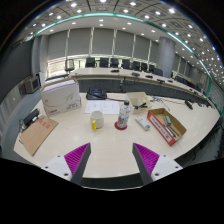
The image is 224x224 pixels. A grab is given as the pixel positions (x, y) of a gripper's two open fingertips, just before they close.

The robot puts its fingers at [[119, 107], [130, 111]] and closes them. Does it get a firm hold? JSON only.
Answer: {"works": false, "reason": "misses"}

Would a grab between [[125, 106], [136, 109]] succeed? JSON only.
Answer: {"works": false, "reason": "finger_hits_object"}

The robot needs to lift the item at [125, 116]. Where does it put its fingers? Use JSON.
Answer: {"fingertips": [[119, 104], [132, 107]]}

